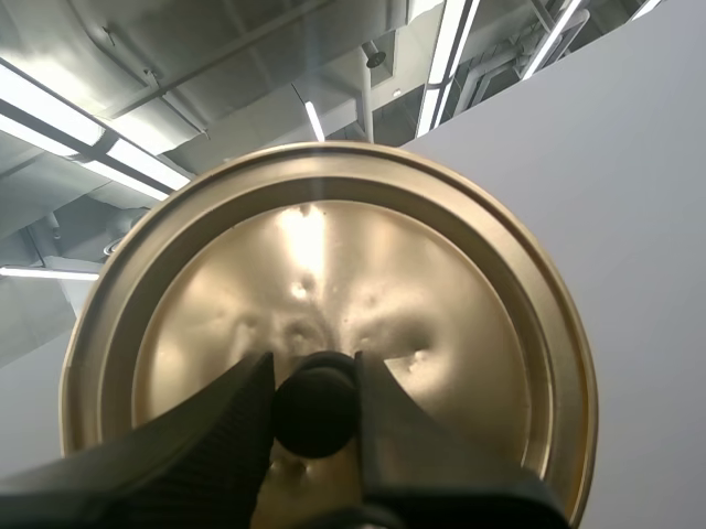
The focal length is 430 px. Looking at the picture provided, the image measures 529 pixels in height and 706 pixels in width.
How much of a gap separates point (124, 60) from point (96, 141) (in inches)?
13.42

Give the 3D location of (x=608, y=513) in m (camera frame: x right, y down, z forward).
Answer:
(0.198, 0.202, 0.337)

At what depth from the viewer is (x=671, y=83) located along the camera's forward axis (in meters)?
0.386

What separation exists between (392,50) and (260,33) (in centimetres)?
121.4

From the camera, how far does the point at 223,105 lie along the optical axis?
2190mm

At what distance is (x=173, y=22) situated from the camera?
162.2 centimetres

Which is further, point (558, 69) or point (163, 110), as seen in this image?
point (163, 110)

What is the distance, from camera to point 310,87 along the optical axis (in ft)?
8.560

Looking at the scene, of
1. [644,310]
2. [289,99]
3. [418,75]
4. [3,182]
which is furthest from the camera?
[418,75]

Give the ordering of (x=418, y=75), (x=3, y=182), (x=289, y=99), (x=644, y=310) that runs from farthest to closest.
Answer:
(x=418, y=75)
(x=289, y=99)
(x=3, y=182)
(x=644, y=310)

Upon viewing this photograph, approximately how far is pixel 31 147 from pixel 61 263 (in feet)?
4.049

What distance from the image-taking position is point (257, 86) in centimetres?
218.2

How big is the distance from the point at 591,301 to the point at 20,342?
324.6cm

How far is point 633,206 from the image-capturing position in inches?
14.61

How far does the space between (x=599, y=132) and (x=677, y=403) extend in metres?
0.238

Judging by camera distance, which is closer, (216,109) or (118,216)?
(216,109)

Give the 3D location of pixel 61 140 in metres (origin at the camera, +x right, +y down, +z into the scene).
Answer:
(-1.127, -0.447, 1.616)

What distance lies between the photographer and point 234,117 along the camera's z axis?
2522 mm

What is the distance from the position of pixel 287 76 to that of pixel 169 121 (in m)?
0.634

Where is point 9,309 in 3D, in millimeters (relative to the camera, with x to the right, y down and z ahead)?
(-2190, 321, 2675)

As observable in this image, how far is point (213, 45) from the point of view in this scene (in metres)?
1.804

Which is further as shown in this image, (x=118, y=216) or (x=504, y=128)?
(x=118, y=216)

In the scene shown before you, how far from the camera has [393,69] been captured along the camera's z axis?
3.037 m
